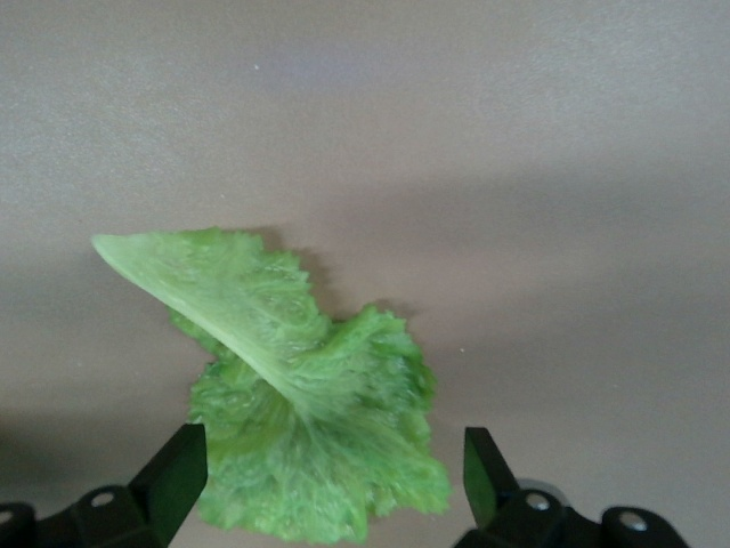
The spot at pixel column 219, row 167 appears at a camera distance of seventeen centimetres.
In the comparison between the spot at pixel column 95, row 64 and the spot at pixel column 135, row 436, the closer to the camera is the spot at pixel column 95, row 64.
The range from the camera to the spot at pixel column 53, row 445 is twenty centimetres.
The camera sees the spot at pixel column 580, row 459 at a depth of twenty-two centimetres.
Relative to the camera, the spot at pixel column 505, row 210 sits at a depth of eighteen centimetres.
